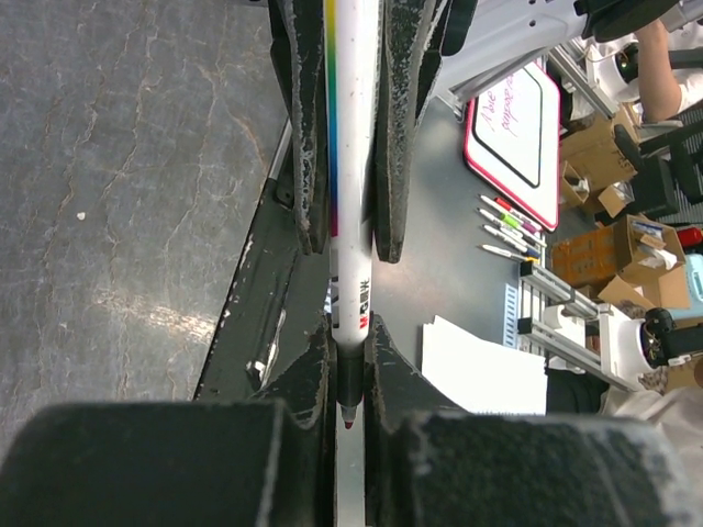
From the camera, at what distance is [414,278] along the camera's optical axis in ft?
2.073

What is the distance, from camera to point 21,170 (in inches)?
14.38

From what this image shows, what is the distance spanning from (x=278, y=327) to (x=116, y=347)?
0.523 ft

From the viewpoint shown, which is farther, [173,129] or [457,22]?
[173,129]

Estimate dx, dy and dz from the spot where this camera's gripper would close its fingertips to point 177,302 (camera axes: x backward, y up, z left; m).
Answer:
(-0.271, -0.018, 0.175)

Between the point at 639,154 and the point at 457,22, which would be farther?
the point at 639,154

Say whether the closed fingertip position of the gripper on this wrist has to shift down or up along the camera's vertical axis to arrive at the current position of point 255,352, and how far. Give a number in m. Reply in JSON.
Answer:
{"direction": "down", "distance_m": 0.074}

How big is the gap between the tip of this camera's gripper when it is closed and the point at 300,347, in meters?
0.353

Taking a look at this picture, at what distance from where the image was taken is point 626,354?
0.873 m

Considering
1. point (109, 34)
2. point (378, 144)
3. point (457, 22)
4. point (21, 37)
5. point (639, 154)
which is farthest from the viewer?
point (639, 154)

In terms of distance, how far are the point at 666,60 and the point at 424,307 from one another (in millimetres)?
1122

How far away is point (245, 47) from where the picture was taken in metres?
0.541

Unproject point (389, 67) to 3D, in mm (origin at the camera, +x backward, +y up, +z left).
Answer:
(-84, 39, -6)

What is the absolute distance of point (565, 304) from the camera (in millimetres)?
856

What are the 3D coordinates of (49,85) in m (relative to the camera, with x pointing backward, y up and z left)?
(-0.394, 0.166, 0.285)

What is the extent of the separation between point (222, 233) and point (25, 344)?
198 mm

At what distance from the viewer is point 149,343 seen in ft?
1.301

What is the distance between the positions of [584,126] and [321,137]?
179.8 cm

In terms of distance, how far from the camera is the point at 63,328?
1.175ft

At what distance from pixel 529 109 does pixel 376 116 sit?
3.279ft

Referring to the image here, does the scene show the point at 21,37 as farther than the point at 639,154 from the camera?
No

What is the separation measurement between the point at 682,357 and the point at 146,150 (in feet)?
3.202

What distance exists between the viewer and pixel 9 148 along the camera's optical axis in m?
0.363

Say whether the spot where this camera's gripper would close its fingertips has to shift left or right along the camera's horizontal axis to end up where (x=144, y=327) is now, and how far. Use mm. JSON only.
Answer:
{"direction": "left", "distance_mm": 196}

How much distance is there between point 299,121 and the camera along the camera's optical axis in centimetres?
8.8

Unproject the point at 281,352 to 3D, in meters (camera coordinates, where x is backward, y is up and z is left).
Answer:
(-0.472, -0.097, 0.084)

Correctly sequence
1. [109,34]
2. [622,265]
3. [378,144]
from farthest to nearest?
[622,265]
[109,34]
[378,144]
